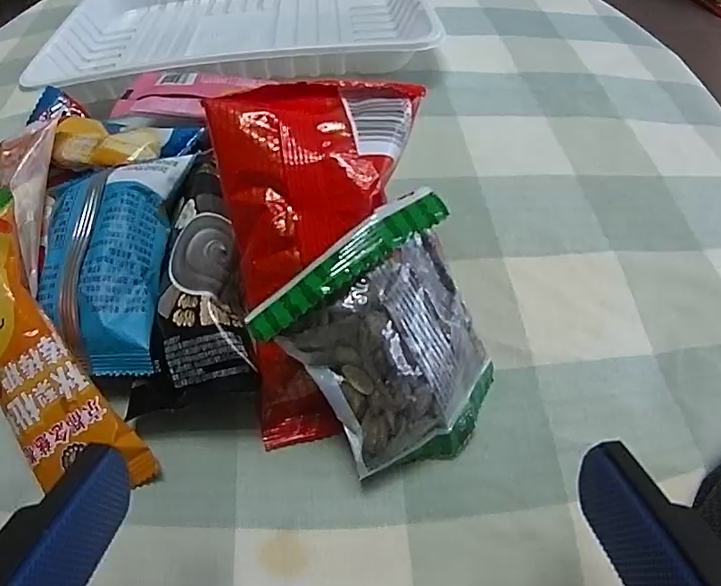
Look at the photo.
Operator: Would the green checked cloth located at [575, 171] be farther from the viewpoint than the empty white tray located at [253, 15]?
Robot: No
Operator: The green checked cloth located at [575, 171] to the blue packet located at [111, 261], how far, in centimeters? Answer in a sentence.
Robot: It's about 22 cm.
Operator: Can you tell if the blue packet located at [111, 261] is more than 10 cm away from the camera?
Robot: Yes
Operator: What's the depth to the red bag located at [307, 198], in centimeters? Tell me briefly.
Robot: Roughly 16 cm.
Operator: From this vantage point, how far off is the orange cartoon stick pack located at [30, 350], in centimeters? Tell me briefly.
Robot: Around 16 cm.
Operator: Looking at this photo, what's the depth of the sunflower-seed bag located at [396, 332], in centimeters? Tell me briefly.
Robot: 15 cm, roughly.
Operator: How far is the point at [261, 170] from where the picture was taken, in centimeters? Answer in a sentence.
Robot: I'd estimate 17 cm.
